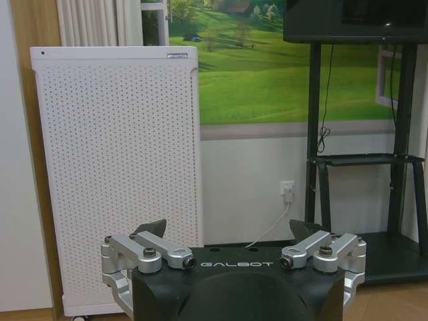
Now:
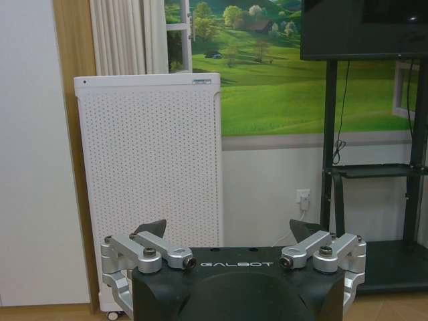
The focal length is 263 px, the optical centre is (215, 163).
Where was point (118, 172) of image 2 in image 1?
[83, 157]
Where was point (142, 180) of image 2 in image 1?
[110, 166]
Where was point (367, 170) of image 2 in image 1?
[352, 158]
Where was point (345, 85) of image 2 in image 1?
[329, 71]
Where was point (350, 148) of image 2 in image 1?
[333, 137]
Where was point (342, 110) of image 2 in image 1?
[325, 98]
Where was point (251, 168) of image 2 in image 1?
[233, 158]
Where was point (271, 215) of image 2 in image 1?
[254, 208]
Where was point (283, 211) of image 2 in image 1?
[266, 204]
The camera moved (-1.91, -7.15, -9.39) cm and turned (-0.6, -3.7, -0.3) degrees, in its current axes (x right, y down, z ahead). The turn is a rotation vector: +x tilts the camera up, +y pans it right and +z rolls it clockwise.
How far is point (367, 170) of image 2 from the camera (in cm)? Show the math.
Same point in image 1: (352, 158)
Lens distortion: small
Corrected for the turn = (352, 158) rotated by (0.6, 3.7, 0.3) degrees = (374, 156)
Disparity in y = 156 - 170 = -14 px
Pixels from centre = 156 - 163 = -7 px
Depth = (focal length · move down - pixels from centre · move ahead) / disparity = (263 · (-7.15) - (-7) · (-9.39)) / (-14) = (-1880.45 - 65.73) / (-14) = -1946.18 / (-14) = 139.0 cm
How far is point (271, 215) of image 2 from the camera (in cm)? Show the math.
Same point in image 1: (254, 208)
Lens distortion: small
Corrected for the turn = (254, 208) rotated by (0.6, 3.7, 0.3) degrees = (271, 206)
Disparity in y = 206 - 215 = -9 px, too small to triangulate
Depth by eye ≈ 165.7 cm
